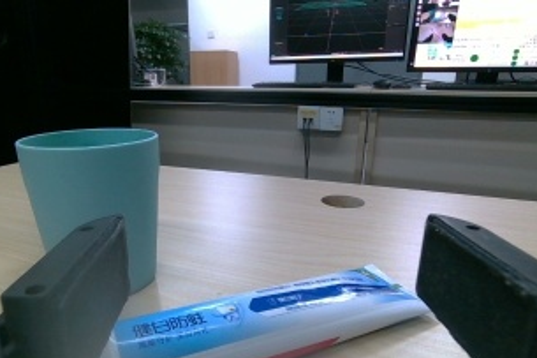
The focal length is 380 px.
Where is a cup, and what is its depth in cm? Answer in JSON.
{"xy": [90, 196], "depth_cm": 21.4}
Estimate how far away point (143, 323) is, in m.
0.164
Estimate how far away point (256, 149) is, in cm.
158.7
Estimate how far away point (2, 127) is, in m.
1.352
